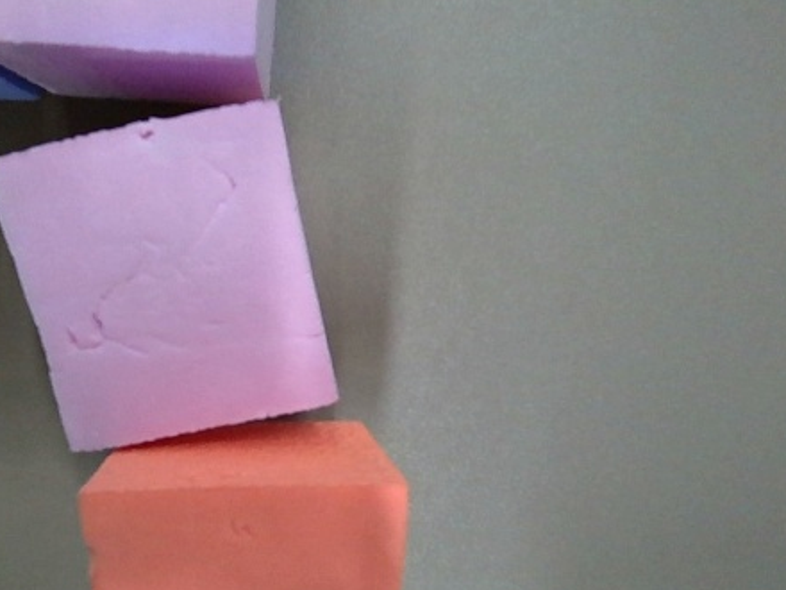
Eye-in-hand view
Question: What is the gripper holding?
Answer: No gripper is visible, and nothing is seen being held.

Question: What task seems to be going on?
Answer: Possibly arranging or picking up blocks

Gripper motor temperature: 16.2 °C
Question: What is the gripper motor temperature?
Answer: The gripper motor temperature is 16.2 °C.

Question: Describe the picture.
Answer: Colored foam-like blocks, including purple, pink and orange ones, sit along the left side of a plain gray surface.

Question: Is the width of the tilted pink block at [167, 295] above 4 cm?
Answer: yes

